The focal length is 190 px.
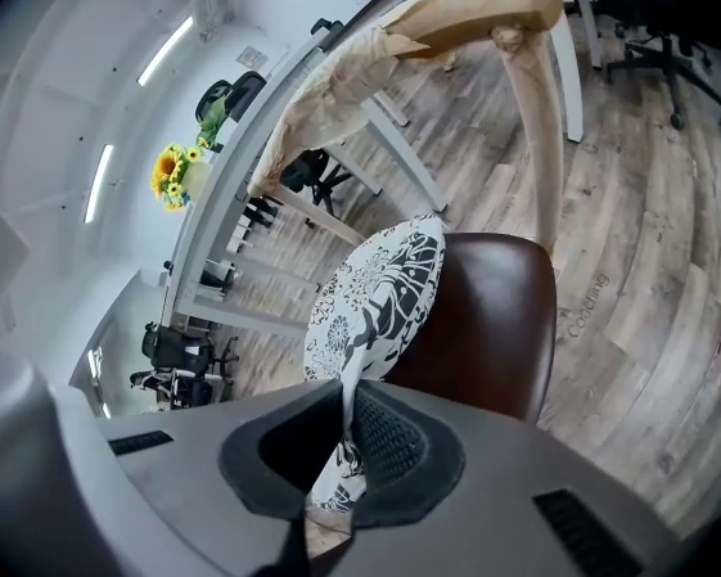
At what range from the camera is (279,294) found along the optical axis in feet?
5.67

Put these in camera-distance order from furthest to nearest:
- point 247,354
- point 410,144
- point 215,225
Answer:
point 247,354, point 410,144, point 215,225

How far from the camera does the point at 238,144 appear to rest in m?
0.33

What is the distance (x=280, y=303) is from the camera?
1.65 m

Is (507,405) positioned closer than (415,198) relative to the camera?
Yes

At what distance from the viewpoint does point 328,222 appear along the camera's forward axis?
370 mm

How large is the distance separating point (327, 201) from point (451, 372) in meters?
1.38

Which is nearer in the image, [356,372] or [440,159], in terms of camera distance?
[356,372]

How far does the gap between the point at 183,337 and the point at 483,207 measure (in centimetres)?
294.3

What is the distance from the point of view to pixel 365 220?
114.9 centimetres

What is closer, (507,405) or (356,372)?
(356,372)

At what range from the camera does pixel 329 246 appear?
134.6 centimetres

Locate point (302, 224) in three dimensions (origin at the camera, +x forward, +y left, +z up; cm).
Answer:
(182.6, 56.8, 63.8)

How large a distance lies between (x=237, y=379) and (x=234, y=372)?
0.17 m

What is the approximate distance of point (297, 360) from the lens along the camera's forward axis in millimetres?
1228

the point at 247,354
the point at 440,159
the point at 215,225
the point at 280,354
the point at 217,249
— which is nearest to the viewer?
the point at 215,225

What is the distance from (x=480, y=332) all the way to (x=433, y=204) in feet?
2.36

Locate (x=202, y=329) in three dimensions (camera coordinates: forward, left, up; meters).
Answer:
(3.657, 3.612, -0.966)

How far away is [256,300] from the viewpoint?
219.4cm

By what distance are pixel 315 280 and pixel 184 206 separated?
0.99 meters

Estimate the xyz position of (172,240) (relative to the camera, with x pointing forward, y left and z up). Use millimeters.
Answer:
(3115, 4041, 1027)

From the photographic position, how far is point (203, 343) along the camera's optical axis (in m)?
1.92

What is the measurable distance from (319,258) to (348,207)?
1.405ft
